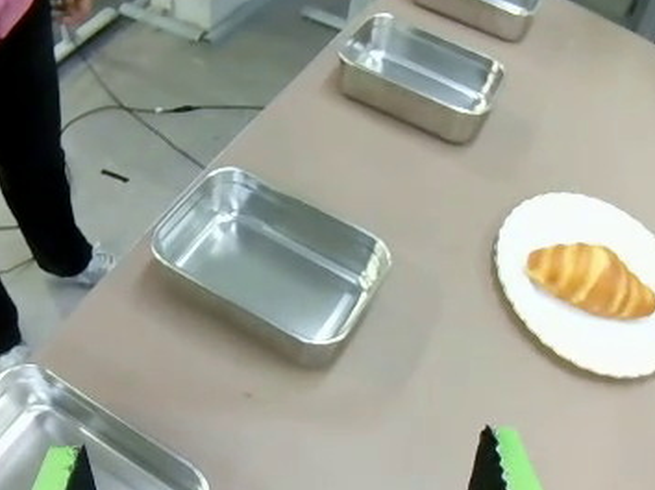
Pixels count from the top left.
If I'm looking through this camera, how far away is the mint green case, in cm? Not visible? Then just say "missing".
missing
